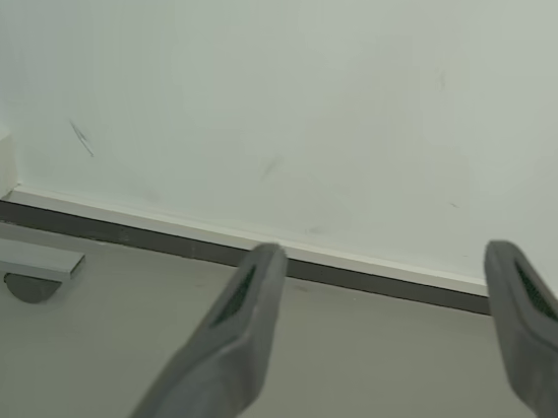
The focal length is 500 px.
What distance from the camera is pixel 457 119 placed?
2.115 ft

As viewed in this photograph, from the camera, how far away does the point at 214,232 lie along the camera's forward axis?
0.805 m

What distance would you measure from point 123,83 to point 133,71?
2.4cm

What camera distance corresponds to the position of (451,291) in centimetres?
79.3

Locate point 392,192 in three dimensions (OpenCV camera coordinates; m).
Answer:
(0.170, -0.025, 0.721)

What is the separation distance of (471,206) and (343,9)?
1.102 ft

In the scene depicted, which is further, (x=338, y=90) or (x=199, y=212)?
(x=199, y=212)

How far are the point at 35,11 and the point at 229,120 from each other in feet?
0.883

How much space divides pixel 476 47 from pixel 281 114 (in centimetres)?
27.2

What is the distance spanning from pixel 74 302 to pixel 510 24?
691 mm

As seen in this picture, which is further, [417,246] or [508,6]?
[417,246]

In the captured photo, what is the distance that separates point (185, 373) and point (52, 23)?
2.340 ft

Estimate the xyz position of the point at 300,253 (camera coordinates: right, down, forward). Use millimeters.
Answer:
(37, 70, 790)

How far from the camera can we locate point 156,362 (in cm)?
67.5

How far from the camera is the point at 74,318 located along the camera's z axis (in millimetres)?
722

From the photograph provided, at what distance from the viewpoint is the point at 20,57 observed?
718mm

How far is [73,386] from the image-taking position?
0.637 meters

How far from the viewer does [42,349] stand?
0.678 m

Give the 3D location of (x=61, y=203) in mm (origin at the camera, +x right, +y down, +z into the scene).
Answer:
(-323, -8, 820)

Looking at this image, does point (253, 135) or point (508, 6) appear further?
point (253, 135)

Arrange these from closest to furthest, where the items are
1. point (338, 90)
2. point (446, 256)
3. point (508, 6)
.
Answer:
1. point (508, 6)
2. point (338, 90)
3. point (446, 256)

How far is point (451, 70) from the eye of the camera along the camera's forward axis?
61.4 centimetres

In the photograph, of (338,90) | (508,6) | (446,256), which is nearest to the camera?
(508,6)
